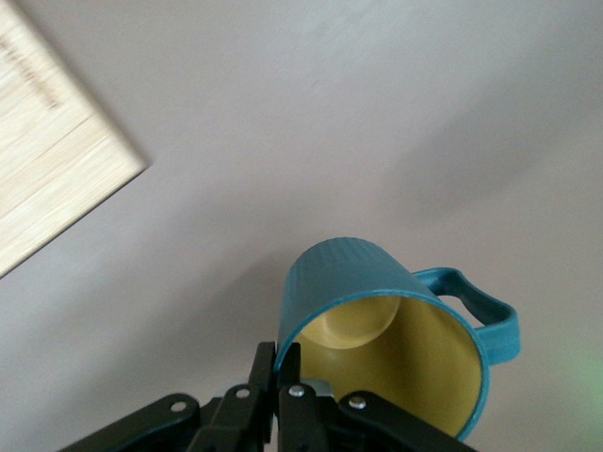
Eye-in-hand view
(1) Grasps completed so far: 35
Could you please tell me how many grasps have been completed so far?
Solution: 35 grasps
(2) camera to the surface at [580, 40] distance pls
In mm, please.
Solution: Approx. 339 millimetres
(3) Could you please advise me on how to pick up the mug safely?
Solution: Grip it gently by the handle or the wall, and keep it steady as you lift it.
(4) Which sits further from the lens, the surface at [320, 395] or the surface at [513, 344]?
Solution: The surface at [513, 344]
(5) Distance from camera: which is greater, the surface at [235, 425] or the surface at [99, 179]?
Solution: The surface at [99, 179]
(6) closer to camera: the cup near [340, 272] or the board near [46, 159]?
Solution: The cup
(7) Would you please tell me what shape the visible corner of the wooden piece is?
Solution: It is a pointed corner with straight edges, roughly a right angle.
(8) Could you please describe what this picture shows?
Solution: A black gripper is at the open rim of a blue mug with a yellow inside, on a plain greyish surface with the corner of a pale wooden piece at the upper left.
